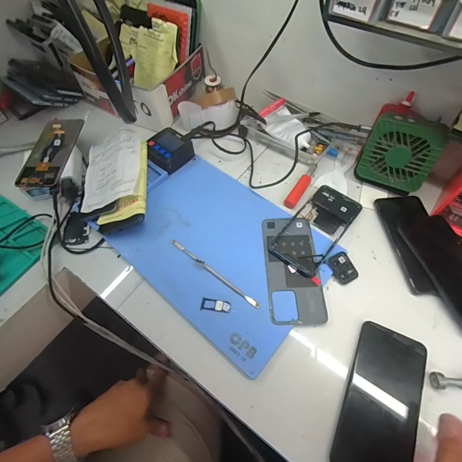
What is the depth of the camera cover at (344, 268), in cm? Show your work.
Edge pixels: (333, 255), (350, 282)
Actual size ≈ 4.6 cm
Apparent size = √((350 − 333)² + (282 − 255)²) = 32 px
Focal length ≈ 280 px
Distance from the camera = focal length × actual size ÷ apparent size = 280 × 4.6 ÷ 32 = 40.2 cm
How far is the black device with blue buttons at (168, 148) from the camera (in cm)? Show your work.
Edge pixels: (152, 162), (186, 137)
Actual size ≈ 7.6 cm
Apparent size = √((186 − 152)² + (162 − 137)²) = 42 px
Distance from the camera = focal length × actual size ÷ apparent size = 280 × 7.6 ÷ 42 = 50.7 cm
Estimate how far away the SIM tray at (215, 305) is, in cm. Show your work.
Edge pixels: (201, 303), (230, 308)
Actual size ≈ 3.9 cm
Apparent size = √((230 − 201)² + (308 − 303)²) = 29 px
Distance from the camera = focal length × actual size ÷ apparent size = 280 × 3.9 ÷ 29 = 37.7 cm
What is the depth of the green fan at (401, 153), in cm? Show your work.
Edge pixels: (421, 116), (392, 192)
Actual size ≈ 12.6 cm
Apparent size = √((421 − 392)² + (192 − 116)²) = 81 px
Distance from the camera = focal length × actual size ÷ apparent size = 280 × 12.6 ÷ 81 = 43.6 cm
